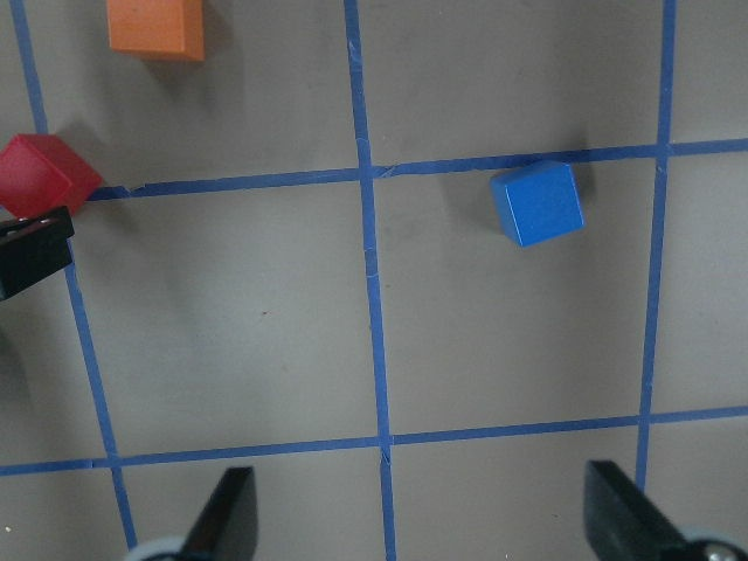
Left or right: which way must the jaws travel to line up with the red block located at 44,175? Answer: Left, as far as I can tell.
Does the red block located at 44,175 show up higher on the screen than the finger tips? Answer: Yes.
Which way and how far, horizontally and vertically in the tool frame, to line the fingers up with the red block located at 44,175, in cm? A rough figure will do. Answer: Move 24 centimetres left and 11 centimetres up.
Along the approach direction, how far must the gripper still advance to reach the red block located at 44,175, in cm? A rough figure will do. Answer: Still 23 centimetres.
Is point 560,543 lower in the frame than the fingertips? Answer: Yes.
